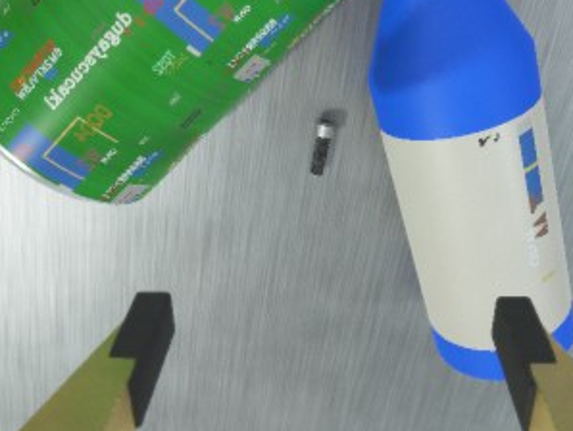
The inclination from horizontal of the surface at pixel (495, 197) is 4 deg.
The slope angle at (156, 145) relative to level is 44 deg.
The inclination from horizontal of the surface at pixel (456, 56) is 25 deg.
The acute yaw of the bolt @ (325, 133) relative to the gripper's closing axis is 79 deg.
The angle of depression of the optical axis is 62 deg.
